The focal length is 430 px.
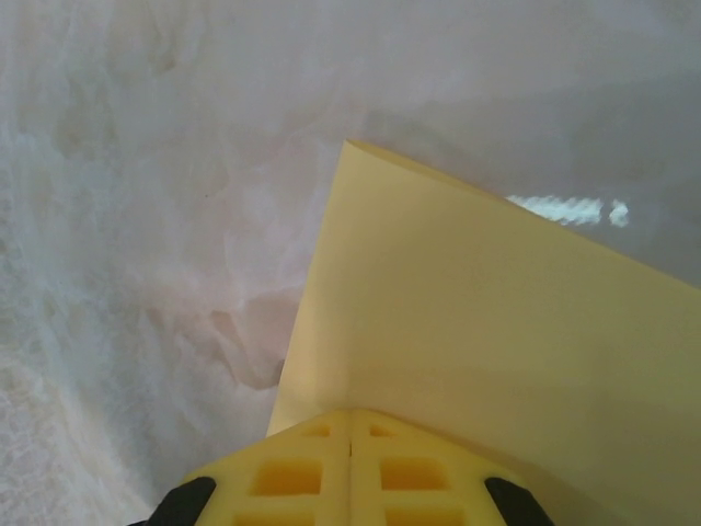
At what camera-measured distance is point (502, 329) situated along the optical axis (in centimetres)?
6.8

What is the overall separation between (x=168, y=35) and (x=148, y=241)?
0.190 ft

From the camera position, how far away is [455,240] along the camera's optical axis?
0.070 metres

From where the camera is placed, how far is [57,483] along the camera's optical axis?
24.0cm

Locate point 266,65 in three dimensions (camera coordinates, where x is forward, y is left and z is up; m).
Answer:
(0.089, 0.018, 0.042)

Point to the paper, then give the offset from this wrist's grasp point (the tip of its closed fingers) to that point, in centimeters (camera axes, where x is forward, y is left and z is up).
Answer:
(493, 330), offset (-2.4, -2.2, 2.5)

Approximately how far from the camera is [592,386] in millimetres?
62

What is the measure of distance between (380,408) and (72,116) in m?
0.142

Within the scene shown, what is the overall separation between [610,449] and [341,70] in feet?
0.250

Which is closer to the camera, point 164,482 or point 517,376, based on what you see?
point 517,376

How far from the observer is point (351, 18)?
76 mm

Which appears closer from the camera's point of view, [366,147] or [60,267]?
[366,147]

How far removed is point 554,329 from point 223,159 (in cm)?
8.0

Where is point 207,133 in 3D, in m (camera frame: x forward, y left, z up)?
(0.105, 0.035, 0.033)

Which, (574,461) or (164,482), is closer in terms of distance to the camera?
(574,461)

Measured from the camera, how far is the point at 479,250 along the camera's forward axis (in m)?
0.068

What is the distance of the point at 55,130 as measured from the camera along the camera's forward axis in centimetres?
15.6

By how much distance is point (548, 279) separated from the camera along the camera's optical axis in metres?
0.063
